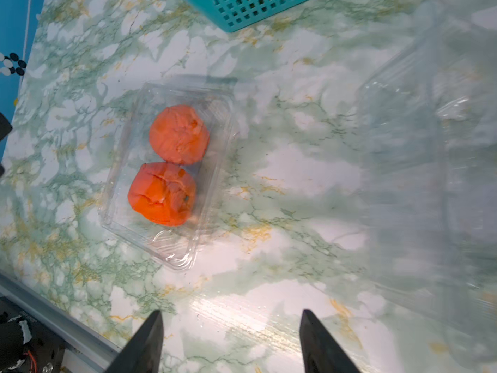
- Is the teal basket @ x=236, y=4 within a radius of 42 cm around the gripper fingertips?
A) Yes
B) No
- A) Yes
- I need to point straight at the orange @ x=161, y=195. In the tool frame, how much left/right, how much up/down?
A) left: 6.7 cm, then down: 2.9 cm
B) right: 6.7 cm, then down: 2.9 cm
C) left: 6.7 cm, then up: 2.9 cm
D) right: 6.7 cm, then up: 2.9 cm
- A) left: 6.7 cm, then down: 2.9 cm
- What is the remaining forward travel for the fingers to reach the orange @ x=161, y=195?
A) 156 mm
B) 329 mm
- A) 156 mm
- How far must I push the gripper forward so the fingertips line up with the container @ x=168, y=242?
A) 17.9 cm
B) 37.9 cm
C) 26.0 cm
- A) 17.9 cm
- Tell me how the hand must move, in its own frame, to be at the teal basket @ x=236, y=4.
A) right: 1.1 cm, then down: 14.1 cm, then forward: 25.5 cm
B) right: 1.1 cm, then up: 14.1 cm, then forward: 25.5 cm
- B) right: 1.1 cm, then up: 14.1 cm, then forward: 25.5 cm
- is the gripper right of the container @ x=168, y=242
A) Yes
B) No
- A) Yes
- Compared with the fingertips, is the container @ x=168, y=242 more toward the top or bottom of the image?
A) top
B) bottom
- A) top
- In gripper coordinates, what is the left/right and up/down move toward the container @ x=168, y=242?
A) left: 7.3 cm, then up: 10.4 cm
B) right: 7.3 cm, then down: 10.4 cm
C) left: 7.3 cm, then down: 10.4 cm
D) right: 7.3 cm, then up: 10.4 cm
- C) left: 7.3 cm, then down: 10.4 cm
